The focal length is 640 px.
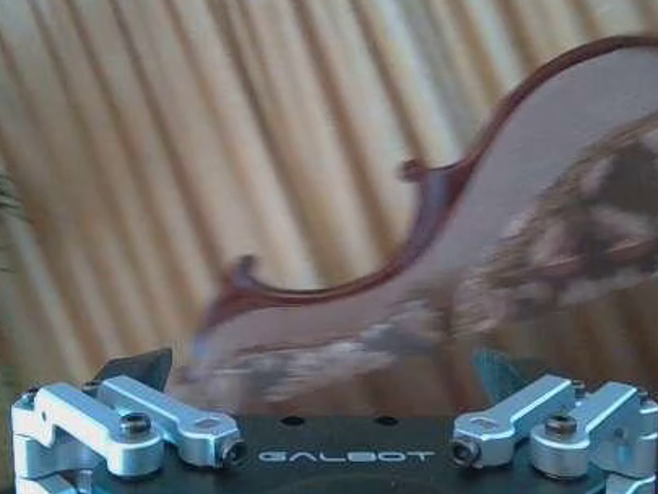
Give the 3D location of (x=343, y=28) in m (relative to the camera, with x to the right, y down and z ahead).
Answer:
(0.052, -0.785, 2.246)

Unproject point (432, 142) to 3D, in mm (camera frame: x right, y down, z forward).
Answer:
(362, -369, 2233)

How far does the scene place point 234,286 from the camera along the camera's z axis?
189.5 centimetres

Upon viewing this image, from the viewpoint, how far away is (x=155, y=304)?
8.335ft

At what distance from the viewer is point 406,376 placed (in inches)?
61.33

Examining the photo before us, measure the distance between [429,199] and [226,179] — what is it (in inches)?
36.56

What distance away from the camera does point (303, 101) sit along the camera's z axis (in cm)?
232.1

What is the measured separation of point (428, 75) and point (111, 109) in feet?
4.026

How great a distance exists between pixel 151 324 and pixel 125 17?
1.219m

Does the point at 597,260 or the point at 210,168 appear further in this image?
the point at 210,168

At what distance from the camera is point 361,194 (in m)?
2.337

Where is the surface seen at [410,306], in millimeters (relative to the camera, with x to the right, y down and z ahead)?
(203, 148, 1628)

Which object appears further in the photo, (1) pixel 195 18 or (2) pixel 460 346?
(1) pixel 195 18

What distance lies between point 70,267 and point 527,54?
6.346 ft

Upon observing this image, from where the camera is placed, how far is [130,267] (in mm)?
2530

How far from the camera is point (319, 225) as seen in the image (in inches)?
93.92

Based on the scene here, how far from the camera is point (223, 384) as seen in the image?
165.1 centimetres

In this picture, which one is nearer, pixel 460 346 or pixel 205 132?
pixel 460 346

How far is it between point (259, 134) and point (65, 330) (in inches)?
46.02

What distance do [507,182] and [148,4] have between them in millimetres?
1540

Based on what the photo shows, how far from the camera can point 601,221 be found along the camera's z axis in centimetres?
142.6
